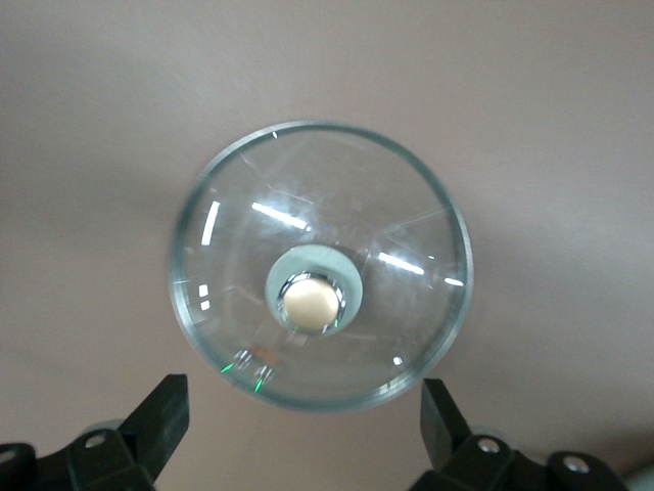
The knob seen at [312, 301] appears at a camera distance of 27 cm.
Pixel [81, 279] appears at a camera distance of 33 cm.
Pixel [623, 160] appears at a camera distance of 29 cm.
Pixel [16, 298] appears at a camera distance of 34 cm.
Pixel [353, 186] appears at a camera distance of 30 cm.
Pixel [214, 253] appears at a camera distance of 32 cm.
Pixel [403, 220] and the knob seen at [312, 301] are 10 cm apart.
